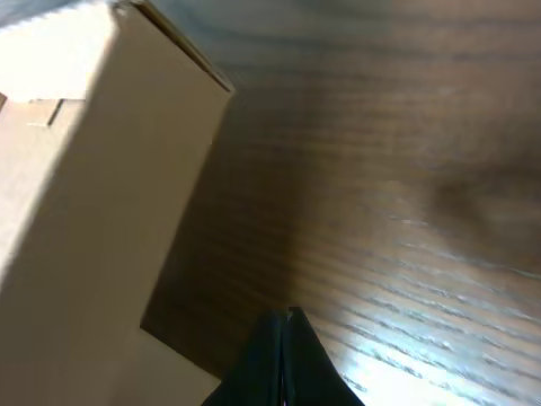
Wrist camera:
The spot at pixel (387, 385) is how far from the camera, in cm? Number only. 13.6
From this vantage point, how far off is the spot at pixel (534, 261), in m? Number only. 0.110
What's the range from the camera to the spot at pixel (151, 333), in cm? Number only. 22.6
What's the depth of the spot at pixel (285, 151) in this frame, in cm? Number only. 17.1
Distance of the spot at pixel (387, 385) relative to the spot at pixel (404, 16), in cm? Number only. 14.1
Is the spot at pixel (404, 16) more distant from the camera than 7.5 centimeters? yes
